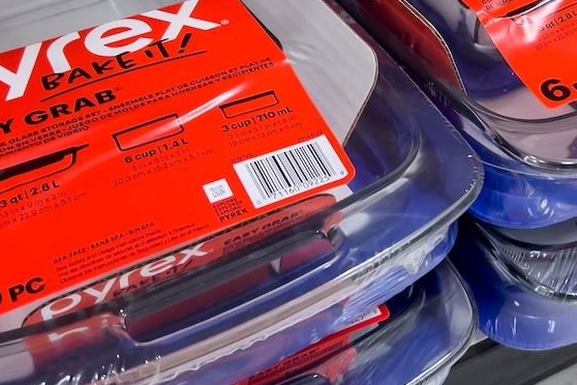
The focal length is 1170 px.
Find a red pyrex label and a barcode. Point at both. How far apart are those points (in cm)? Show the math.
Red pyrex label: at (110, 148), depth ≈ 45.5 cm
Barcode: at (290, 172), depth ≈ 45.6 cm
Gap across the image ≈ 7.0 cm
Depth gap = 45.6 - 45.5 = 0.1 cm
Distance = sqrt(gap across the image^2 + depth gap^2) = sqrt(7.0^2 + 0.1^2) = 7.0 cm
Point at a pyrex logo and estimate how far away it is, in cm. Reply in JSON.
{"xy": [54, 59], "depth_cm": 48.4}
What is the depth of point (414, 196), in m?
0.473
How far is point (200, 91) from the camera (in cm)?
47.5
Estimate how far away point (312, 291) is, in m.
0.444
